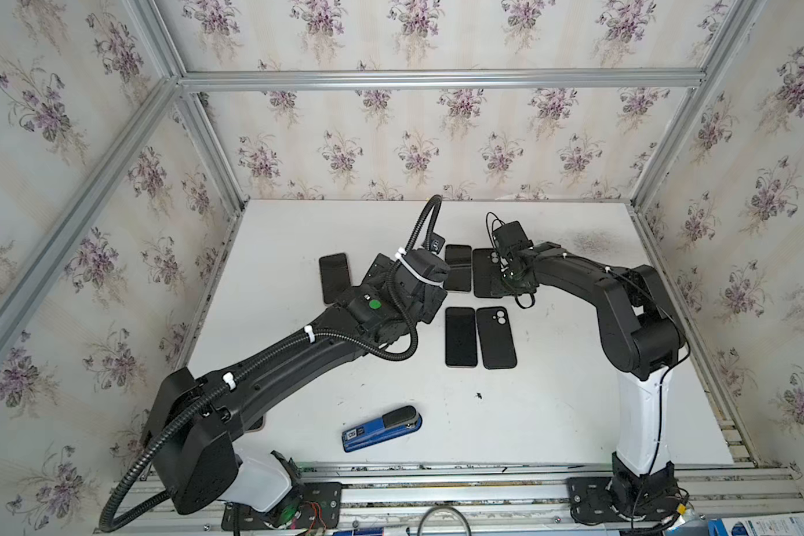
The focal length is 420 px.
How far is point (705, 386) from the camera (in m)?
0.91
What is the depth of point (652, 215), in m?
1.25
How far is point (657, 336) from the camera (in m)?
0.56
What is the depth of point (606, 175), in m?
1.24
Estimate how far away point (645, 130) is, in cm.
112.3
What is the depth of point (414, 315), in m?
0.61
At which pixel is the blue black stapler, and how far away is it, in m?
(406, 419), 0.787 m
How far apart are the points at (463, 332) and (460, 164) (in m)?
0.49
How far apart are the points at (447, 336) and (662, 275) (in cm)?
61.0
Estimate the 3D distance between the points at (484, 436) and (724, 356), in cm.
59.1
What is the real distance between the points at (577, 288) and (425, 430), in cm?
41.8
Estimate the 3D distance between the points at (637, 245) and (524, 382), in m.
0.53
